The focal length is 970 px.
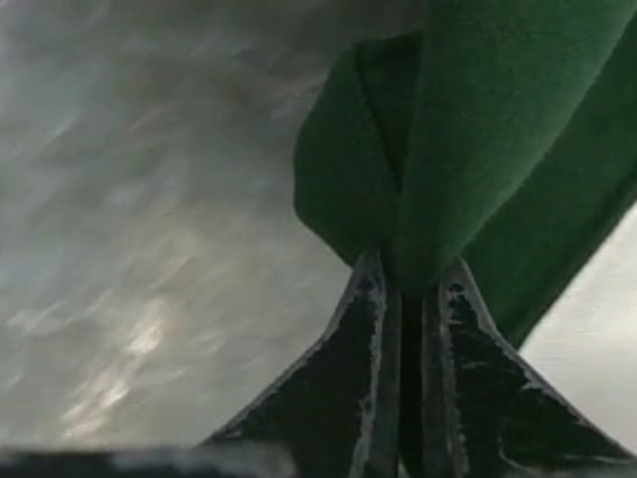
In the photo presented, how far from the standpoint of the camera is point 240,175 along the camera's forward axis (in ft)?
0.68

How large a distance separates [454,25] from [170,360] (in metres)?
0.10

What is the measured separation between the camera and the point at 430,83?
0.14 metres

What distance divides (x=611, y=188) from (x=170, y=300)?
0.11 m

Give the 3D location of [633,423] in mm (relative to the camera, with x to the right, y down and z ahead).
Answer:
(87, 51, 262)

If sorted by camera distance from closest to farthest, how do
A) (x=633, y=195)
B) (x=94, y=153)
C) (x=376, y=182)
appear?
(x=376, y=182)
(x=94, y=153)
(x=633, y=195)

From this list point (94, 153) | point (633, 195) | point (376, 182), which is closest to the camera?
point (376, 182)

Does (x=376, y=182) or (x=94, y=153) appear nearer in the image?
(x=376, y=182)

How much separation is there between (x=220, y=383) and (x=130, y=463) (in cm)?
18.6

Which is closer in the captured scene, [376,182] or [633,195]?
[376,182]

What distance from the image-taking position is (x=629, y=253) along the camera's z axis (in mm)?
245

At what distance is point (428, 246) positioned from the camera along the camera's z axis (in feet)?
0.46

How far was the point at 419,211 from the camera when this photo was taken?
0.462 ft

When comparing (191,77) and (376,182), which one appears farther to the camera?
(191,77)

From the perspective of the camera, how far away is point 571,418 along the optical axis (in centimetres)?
8.6

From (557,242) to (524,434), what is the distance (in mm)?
156

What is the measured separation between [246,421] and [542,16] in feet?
0.29

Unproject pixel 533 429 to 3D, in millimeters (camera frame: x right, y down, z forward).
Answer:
(18, 16, 82)

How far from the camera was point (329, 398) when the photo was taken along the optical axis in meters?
0.09

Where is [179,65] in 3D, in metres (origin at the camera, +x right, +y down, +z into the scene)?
(-0.027, -0.035, 0.197)

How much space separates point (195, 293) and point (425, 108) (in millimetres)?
86

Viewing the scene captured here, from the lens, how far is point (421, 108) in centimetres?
14.4

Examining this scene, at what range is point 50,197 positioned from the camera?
19.6 cm
